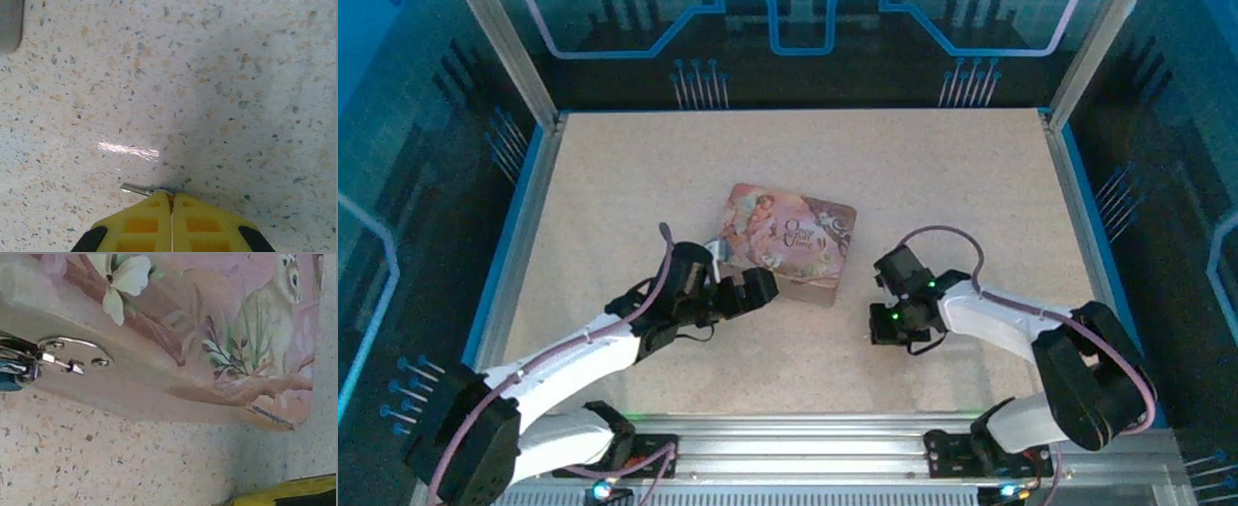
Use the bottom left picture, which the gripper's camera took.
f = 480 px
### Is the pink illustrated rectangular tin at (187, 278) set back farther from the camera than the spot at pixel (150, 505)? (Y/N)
N.

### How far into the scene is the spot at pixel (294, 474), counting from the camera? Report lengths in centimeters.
39.4

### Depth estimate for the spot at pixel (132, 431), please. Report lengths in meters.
0.249

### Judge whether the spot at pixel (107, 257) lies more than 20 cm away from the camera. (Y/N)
N.

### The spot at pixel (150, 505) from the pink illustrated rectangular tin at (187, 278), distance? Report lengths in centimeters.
14.9

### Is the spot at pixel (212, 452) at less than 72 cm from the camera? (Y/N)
Y.

